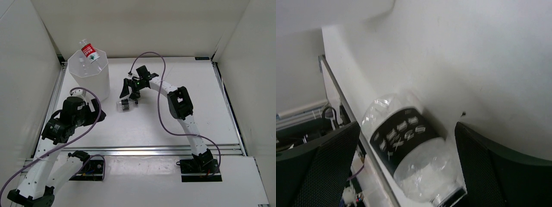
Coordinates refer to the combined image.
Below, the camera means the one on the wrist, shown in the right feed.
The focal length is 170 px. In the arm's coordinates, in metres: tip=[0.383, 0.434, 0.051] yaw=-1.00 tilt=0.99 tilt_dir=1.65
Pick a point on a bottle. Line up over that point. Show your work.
Bottle: pixel (410, 151)
Going straight down, the gripper lands at: (407, 124)
Error right in the picture ≈ 0.017 m
Error up in the picture ≈ -0.014 m
Picture right, in the arm's axes = (cos(yaw), sin(yaw)) = (cos(-1.00), sin(-1.00)) = (0.540, -0.841)
Picture up, in the arm's axes = (-sin(yaw), cos(yaw)) = (0.841, 0.540)
Move = error right · picture right + error up · picture up = 0.017 · (0.540, -0.841) + (-0.014) · (0.841, 0.540) = (-0.003, -0.022) m
Goal = tip + move = (0.383, 0.434) + (-0.003, -0.022) = (0.380, 0.412) m
Distance to move = √((-0.003)² + (-0.022)²) = 0.022 m
Lined up before moving (within 0.02 m)? 0.022 ≥ 0.02, so no
